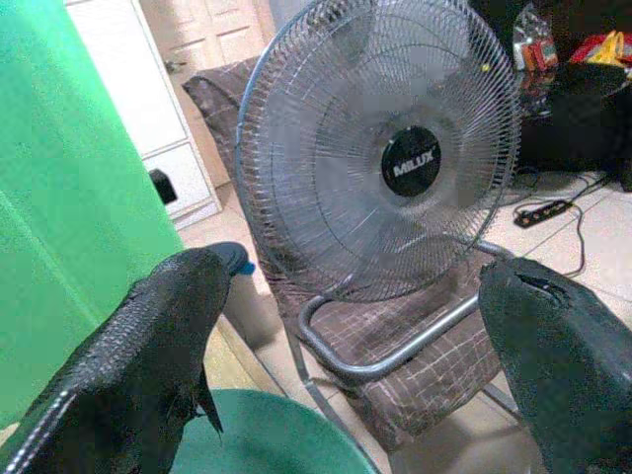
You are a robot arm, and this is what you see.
### At what distance from the camera does the spot located at [266, 435] appear?
26.7 centimetres.

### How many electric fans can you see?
Just one.

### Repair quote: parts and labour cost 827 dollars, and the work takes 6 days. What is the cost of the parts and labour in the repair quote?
827 dollars.

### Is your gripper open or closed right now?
The gripper is open, with its two fingers spread wide apart.

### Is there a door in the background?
Yes, there is.

